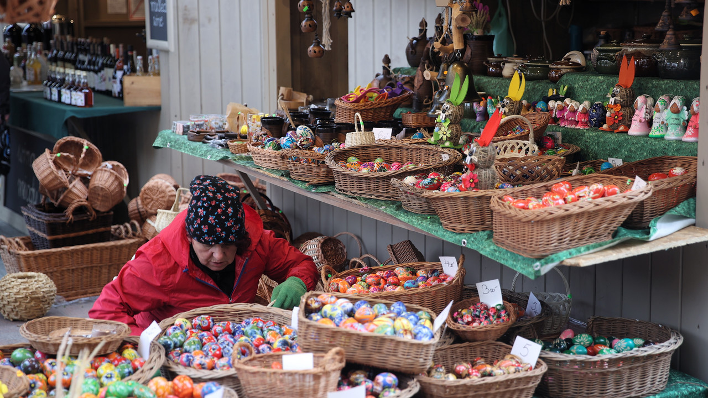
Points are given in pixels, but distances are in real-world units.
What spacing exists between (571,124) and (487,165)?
0.80 metres

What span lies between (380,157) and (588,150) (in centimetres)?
80

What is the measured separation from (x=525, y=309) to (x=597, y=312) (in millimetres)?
279

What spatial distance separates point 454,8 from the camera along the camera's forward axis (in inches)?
110

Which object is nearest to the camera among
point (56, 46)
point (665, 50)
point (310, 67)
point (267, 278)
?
point (665, 50)

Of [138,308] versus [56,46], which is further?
[56,46]

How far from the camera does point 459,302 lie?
2324 mm

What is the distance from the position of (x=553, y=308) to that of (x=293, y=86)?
2505 millimetres

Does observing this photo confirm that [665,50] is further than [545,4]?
No

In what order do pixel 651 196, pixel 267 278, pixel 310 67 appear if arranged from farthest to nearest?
1. pixel 310 67
2. pixel 267 278
3. pixel 651 196

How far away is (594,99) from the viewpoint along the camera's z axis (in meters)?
2.73

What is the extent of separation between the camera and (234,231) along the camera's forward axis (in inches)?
97.2

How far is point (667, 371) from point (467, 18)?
151 centimetres

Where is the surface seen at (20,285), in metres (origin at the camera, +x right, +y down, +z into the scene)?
(-1.93, 0.50, 4.01)

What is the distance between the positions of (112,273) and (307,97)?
186 cm

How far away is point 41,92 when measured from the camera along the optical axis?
650 cm

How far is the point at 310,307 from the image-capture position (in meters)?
1.89

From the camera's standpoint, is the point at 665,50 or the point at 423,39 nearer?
the point at 665,50

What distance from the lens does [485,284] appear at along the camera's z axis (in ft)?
7.35

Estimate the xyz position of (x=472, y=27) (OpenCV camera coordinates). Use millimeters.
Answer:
(592, -856, 3455)

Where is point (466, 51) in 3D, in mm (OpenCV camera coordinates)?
(551, -722, 3393)

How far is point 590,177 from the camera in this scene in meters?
2.07

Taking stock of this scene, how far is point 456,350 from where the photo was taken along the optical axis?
205cm
